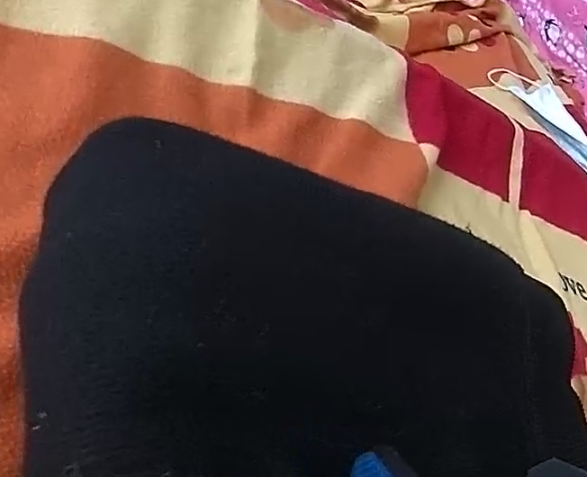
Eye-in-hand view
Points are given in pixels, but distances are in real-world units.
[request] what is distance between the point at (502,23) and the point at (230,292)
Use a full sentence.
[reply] Measured in 3D, the distance from the point at (502,23) to the point at (230,292) is 86.7 centimeters.
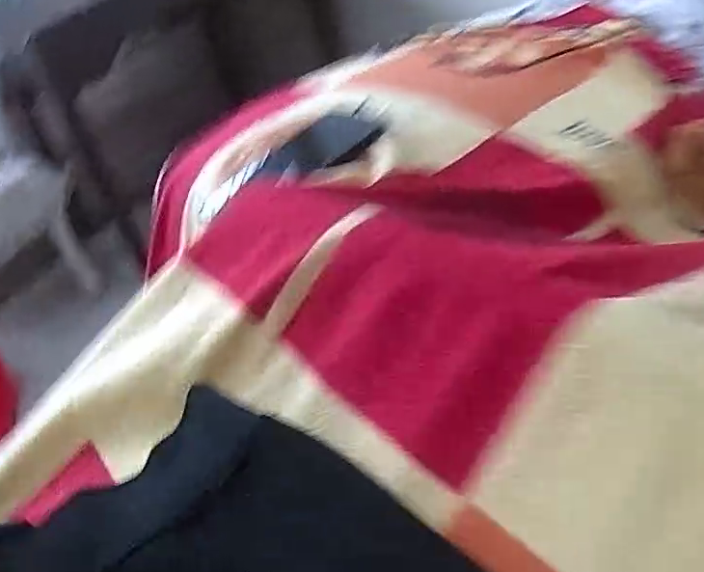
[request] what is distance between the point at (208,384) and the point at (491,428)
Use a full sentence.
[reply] Measured in 3D, the distance from the point at (208,384) to the point at (491,428) is 13.7 centimeters.
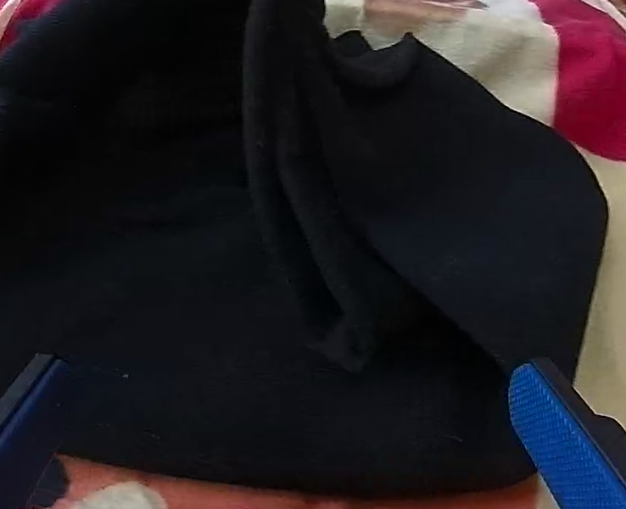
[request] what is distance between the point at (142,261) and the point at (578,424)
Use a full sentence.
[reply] Measured in 3D, the distance from the point at (142,261) to the point at (578,424) is 16.3 centimeters.
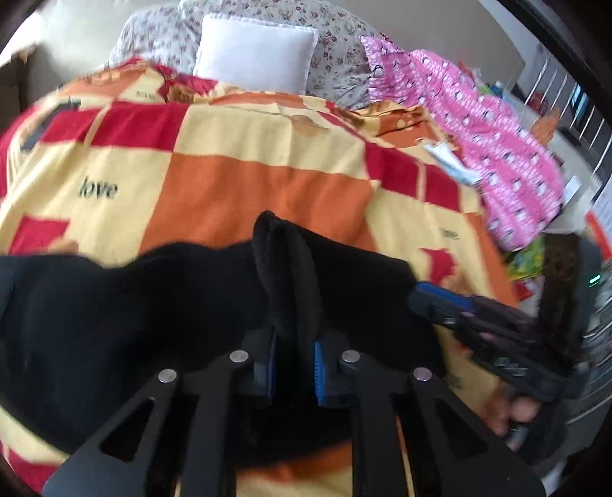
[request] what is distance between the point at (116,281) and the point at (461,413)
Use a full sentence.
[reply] Measured in 3D, the distance from the point at (116,281) to the point at (461,413) is 17.0 centimeters.
